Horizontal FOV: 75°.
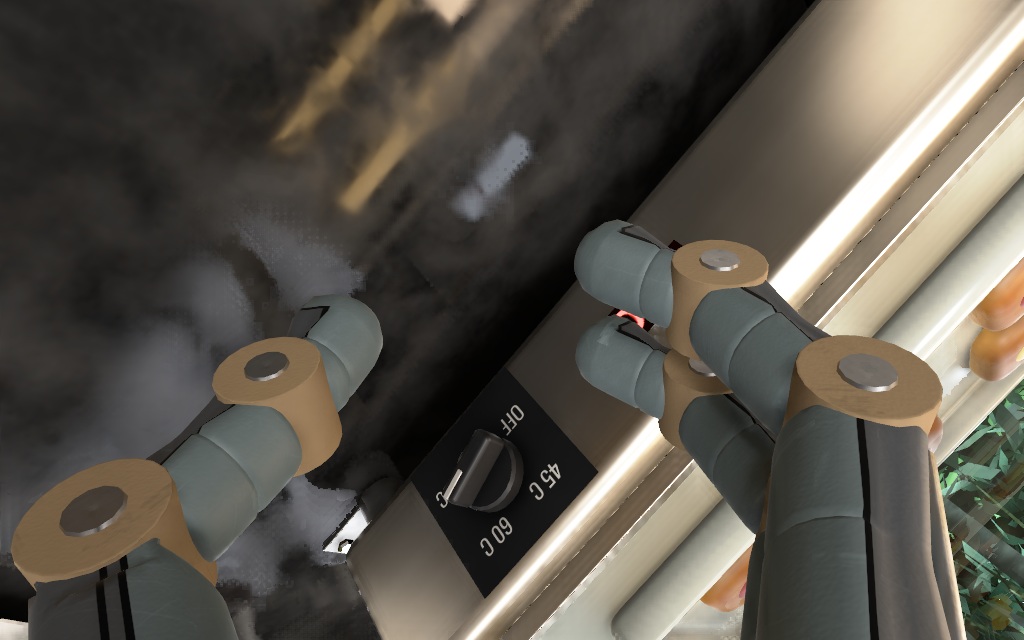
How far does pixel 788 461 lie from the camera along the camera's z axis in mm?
68

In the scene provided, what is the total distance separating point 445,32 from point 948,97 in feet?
0.71

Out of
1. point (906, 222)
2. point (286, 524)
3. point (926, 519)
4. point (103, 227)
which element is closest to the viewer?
point (926, 519)

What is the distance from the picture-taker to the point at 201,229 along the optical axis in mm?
265

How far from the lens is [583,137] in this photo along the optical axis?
0.35 m

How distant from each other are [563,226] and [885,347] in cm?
30.6

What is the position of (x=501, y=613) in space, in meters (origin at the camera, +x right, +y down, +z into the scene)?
(-0.005, 0.142, 0.322)

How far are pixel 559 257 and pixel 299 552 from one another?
0.793 ft

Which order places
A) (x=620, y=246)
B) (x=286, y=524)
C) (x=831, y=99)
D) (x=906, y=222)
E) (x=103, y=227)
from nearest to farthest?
(x=620, y=246)
(x=103, y=227)
(x=906, y=222)
(x=831, y=99)
(x=286, y=524)

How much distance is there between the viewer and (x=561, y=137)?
34.0 cm

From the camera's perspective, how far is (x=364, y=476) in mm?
404

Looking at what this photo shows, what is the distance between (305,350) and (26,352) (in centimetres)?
21.9

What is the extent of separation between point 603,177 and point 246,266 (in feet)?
0.64

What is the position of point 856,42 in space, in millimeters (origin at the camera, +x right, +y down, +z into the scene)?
(165, -133, 318)

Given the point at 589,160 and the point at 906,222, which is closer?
the point at 906,222

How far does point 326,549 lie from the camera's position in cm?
41.9

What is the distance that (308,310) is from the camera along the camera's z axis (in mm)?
111

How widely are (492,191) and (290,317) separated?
116 mm

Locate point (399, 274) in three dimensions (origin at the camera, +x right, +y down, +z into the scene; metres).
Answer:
(-0.056, -0.023, 0.332)

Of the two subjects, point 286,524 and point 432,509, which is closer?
point 432,509

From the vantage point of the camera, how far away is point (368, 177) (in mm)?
293

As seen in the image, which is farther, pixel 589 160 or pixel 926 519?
pixel 589 160

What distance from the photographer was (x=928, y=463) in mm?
66
